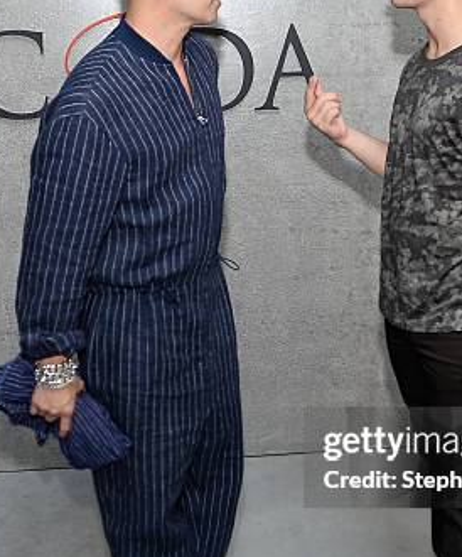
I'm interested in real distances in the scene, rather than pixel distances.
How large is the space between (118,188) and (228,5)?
1420 millimetres

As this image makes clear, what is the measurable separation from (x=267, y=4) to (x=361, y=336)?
1.09m

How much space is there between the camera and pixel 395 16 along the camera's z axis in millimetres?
3258

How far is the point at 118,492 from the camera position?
2.27m

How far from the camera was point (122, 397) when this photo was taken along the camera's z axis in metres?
2.19

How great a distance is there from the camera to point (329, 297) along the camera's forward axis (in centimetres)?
347

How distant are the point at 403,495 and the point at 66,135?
1.82m

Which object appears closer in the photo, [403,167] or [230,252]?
[403,167]

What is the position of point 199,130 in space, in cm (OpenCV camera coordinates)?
(-6, -29, 218)

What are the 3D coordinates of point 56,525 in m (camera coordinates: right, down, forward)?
(-0.50, 0.72, 3.18)

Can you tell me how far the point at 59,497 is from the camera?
3.35 meters

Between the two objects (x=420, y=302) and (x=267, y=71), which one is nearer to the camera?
(x=420, y=302)

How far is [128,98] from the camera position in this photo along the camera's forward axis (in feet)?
6.70

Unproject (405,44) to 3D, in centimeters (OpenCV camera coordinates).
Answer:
(53, -71, 327)

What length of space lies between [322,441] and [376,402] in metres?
0.23

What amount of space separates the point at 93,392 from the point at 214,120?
614 millimetres

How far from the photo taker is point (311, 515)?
3186mm

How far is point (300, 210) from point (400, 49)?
1.89ft

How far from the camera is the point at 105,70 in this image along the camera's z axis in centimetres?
207

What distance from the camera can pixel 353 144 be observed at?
2485 mm

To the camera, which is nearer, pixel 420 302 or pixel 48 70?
pixel 420 302
